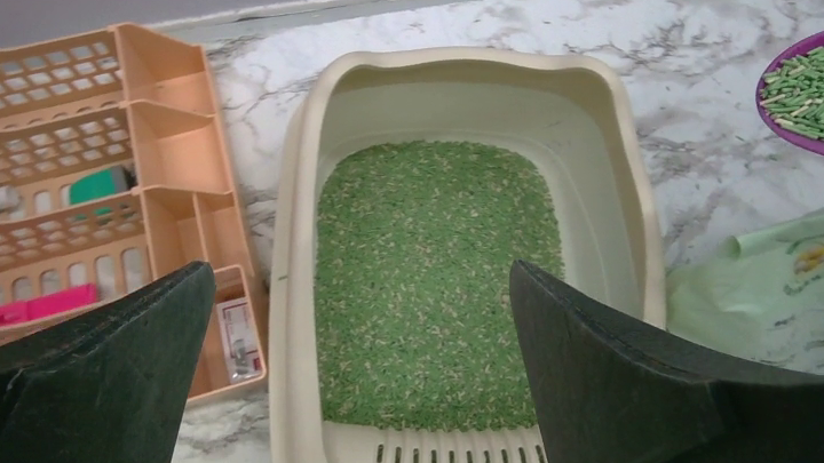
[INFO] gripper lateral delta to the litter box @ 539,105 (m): right 0.146
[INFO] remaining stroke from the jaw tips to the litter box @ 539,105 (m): 0.267
